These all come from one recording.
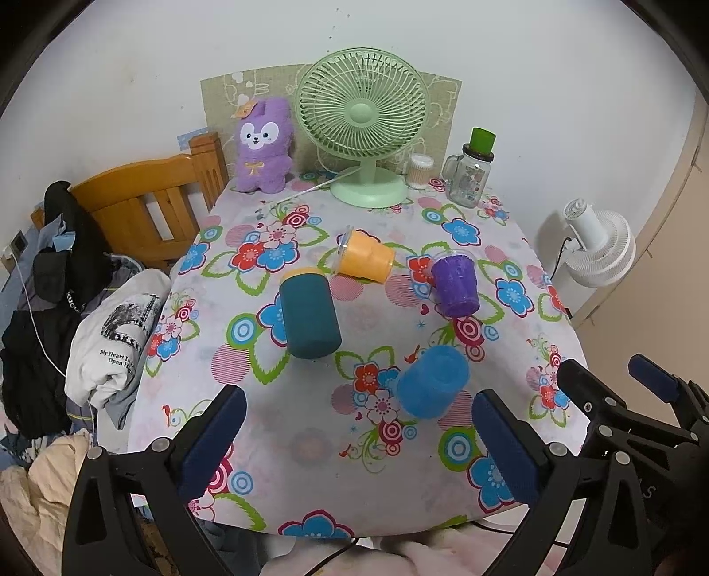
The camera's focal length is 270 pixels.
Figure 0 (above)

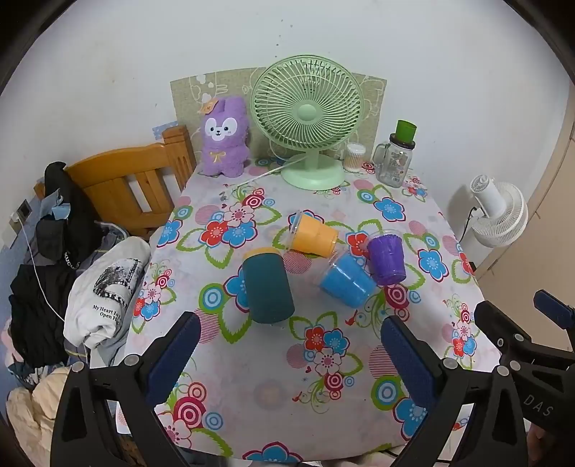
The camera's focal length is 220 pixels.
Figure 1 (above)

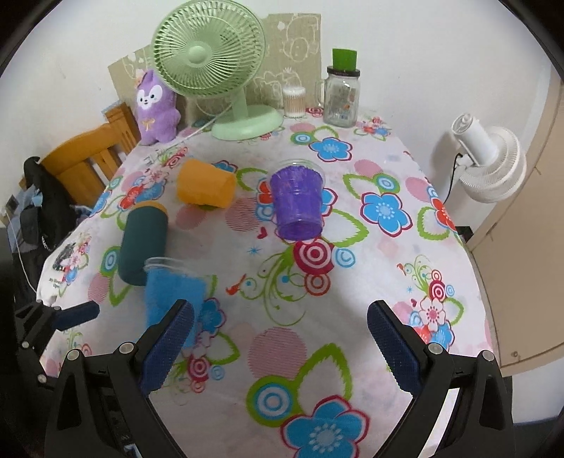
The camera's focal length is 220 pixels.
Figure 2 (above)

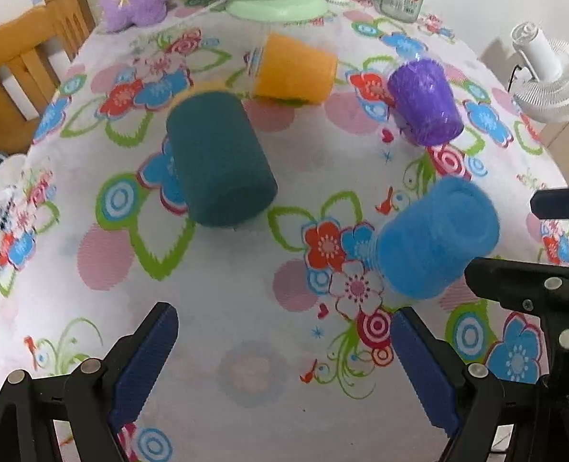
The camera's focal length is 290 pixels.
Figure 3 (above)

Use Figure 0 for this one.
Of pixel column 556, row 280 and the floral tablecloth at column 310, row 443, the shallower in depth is the floral tablecloth at column 310, row 443.
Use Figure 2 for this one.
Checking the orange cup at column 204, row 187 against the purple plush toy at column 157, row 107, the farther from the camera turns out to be the purple plush toy.
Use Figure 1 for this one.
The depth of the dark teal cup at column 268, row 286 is 0.311 metres.
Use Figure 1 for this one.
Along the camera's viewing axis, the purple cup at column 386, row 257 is 0.340 metres out.
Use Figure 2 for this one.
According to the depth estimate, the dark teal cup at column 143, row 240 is 0.230 metres from the camera.
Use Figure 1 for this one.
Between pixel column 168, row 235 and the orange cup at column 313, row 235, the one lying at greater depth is pixel column 168, row 235.
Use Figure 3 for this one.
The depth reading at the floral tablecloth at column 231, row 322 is 0.193 metres.
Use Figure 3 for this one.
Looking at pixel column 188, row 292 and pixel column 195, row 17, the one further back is pixel column 195, row 17.
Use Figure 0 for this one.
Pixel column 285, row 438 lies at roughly 0.276 metres from the camera.
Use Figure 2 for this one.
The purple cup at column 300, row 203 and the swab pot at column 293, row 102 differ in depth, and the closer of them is the purple cup.
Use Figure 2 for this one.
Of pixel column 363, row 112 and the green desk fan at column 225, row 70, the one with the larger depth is pixel column 363, row 112.
